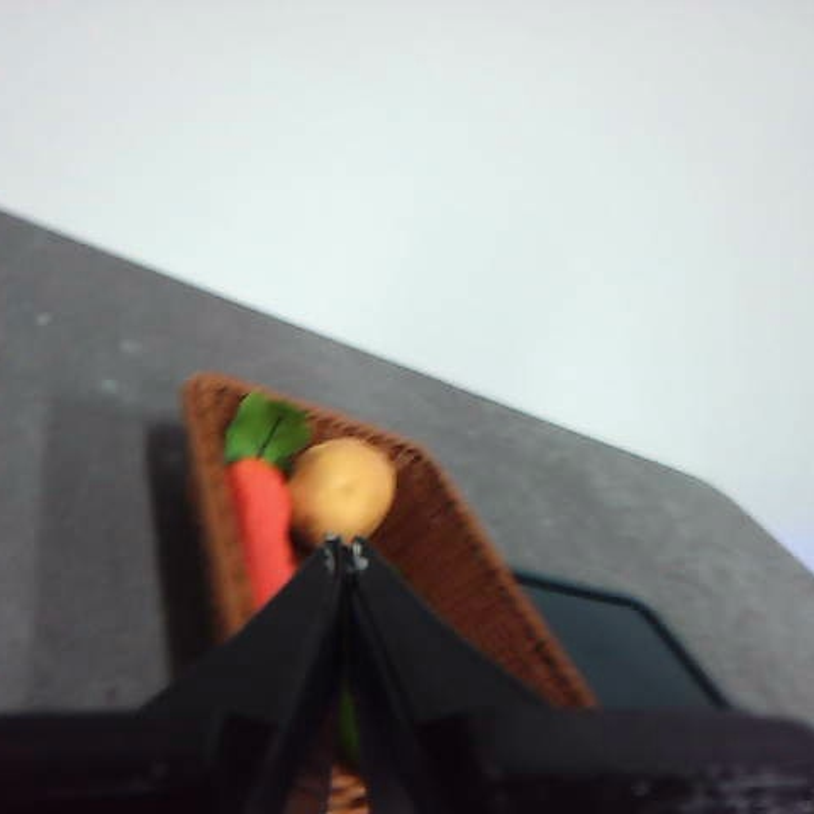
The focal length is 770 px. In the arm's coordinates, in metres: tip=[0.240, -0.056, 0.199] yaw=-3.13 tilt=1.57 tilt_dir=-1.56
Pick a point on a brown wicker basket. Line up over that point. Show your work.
Brown wicker basket: pixel (450, 541)
Where the gripper would land: below the image
Gap right in the image ≈ 0.141 m
Gap up in the image ≈ 0.307 m
Image right, in the arm's axes = (cos(yaw), sin(yaw)) = (cos(-3.13), sin(-3.13)) = (-1.000, -0.012)
Image up, in the arm's axes = (-sin(yaw), cos(yaw)) = (0.012, -1.000)
Move = gap right × image right + gap up × image up = 0.141 × (-1.000, -0.012) + 0.307 × (0.012, -1.000) = (-0.137, -0.309) m
New position = tip + move = (0.240, -0.056) + (-0.137, -0.309) = (0.103, -0.365) m
Length of the move = √((-0.137)² + (-0.309)²) = 0.338 m
Lined up before moving (within 0.02 m)? 0.338 ≥ 0.02, so no
